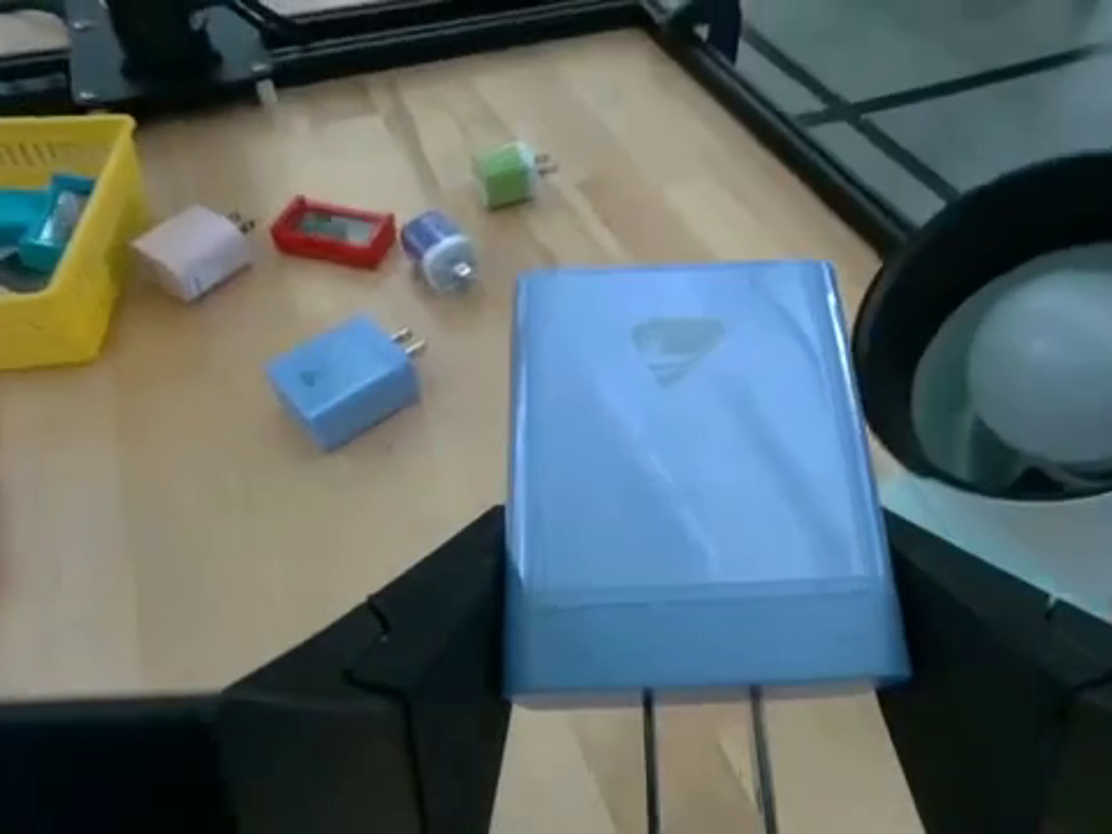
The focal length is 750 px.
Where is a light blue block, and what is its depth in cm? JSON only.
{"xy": [693, 476], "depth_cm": 8.7}
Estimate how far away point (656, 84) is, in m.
0.585
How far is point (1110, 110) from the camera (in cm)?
231.0
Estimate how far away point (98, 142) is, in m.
0.421
